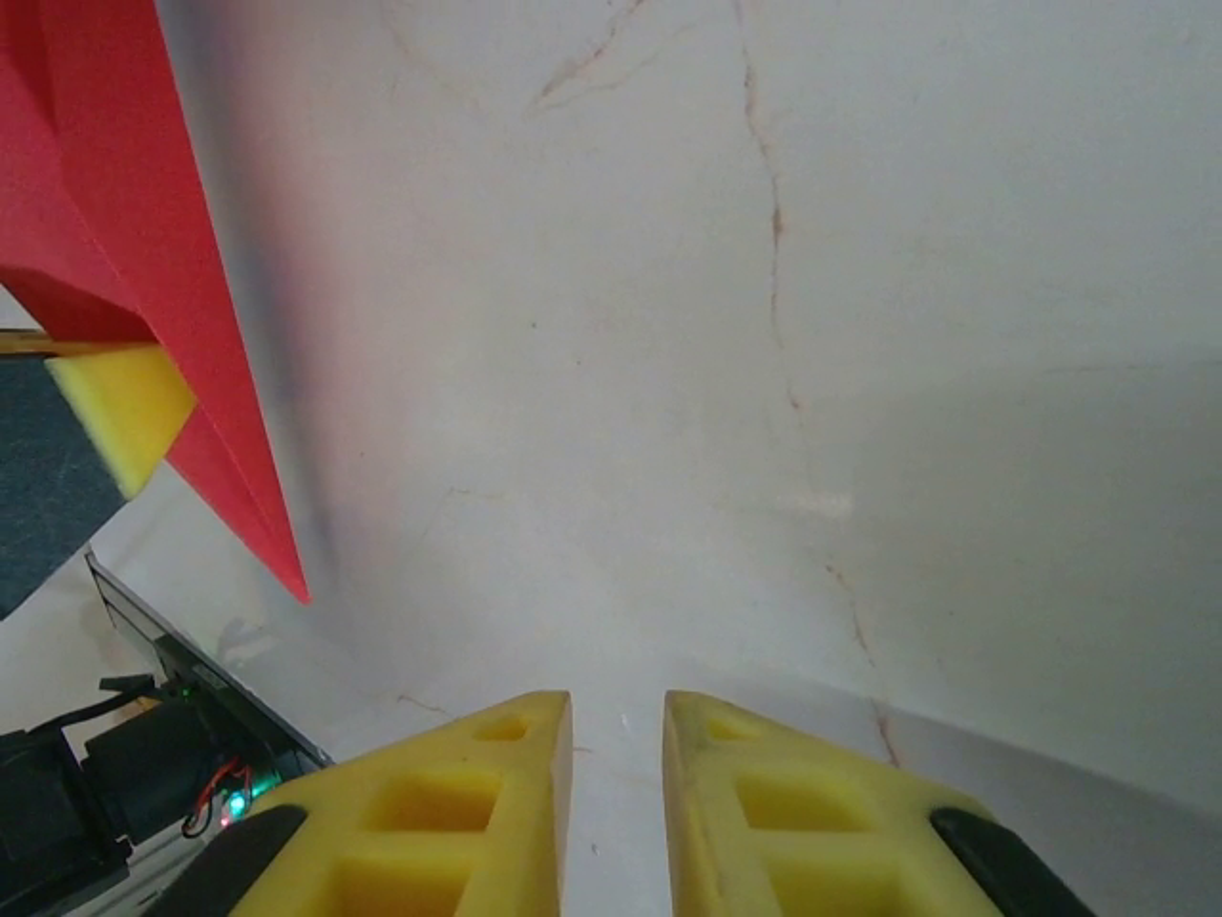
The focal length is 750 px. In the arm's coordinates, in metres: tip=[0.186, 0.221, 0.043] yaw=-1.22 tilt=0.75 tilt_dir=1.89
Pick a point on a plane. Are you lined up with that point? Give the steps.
Plane: at (115, 230)
Where the gripper would land, going straight down: (766, 608)
Offset right in the picture ≈ -0.139 m
Offset up in the picture ≈ 0.045 m
Picture right, in the arm's axes = (cos(yaw), sin(yaw)) = (cos(-1.22), sin(-1.22)) = (0.344, -0.939)
Picture up, in the arm's axes = (-sin(yaw), cos(yaw)) = (0.939, 0.344)
Move = offset right * picture right + offset up * picture up = -0.139 * (0.344, -0.939) + 0.045 * (0.939, 0.344) = (-0.006, 0.146) m
New position = tip + move = (0.186, 0.221) + (-0.006, 0.146) = (0.180, 0.367) m
Distance to move = sqrt((-0.006)^2 + 0.146^2) = 0.146 m
Lined up (within 0.02 m)? 0.146 >= 0.02, so no
